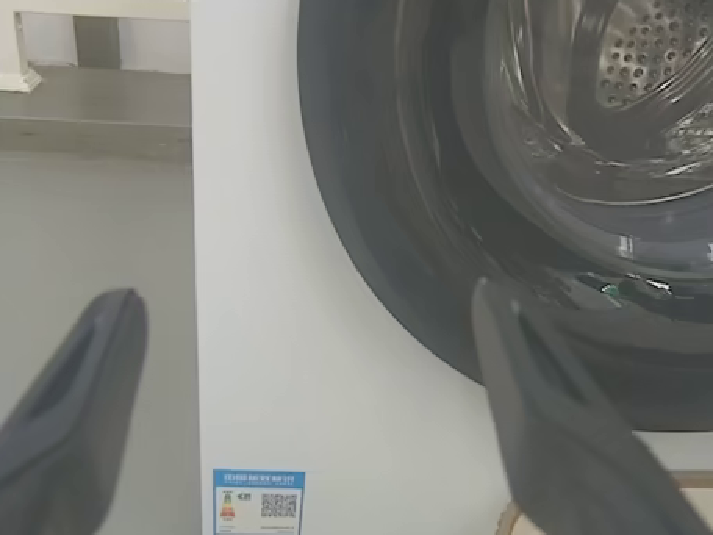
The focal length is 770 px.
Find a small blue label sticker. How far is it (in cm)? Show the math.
Location: (258, 518)
Edges: (214, 518), (301, 519)
Apparent size = √((301 − 214)² + (519 − 518)²) = 87 px
Real size ≈ 6.5 cm
Depth = focal length × real size / apparent size = 770 × 6.5 / 87 = 57.5 cm
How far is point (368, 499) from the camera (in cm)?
56.9
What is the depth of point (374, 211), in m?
0.416
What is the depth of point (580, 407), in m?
0.084
